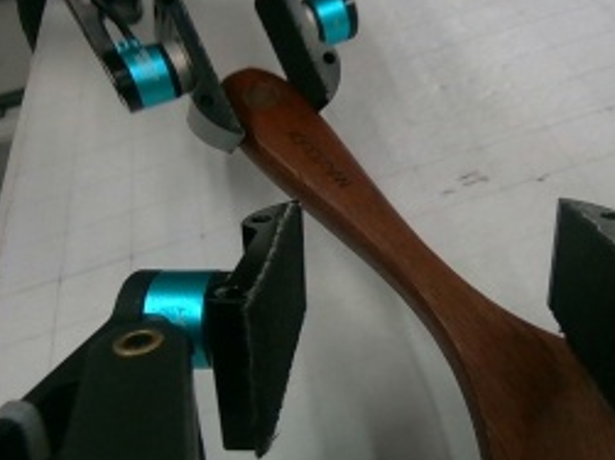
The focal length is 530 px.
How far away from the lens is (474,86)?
193mm

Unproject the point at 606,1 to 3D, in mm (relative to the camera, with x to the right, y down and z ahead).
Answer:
(124, -96, 206)

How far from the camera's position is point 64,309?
0.572 ft

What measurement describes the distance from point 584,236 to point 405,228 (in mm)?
43

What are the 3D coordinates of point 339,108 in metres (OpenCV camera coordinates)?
(0.013, -0.046, 0.202)

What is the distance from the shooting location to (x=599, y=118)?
169 millimetres

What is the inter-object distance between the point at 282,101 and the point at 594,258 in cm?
10.0

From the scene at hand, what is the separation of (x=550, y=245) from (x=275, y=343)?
101 mm

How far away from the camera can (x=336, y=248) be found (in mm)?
163

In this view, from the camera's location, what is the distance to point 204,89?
0.138 metres

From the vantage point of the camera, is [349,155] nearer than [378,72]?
Yes

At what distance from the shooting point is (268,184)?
0.611 feet

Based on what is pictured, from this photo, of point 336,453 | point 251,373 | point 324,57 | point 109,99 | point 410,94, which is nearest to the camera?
point 251,373

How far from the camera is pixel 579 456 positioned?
0.253ft

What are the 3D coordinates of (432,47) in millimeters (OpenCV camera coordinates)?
(51, -75, 212)

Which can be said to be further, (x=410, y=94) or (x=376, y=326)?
(x=410, y=94)

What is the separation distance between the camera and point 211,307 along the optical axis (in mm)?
68

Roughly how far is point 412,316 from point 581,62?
0.402 ft

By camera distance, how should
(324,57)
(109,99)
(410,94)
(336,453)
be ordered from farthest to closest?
1. (109,99)
2. (410,94)
3. (324,57)
4. (336,453)

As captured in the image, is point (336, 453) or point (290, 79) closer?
point (336, 453)

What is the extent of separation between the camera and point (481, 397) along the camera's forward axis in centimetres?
8.7

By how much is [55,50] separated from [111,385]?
261 millimetres
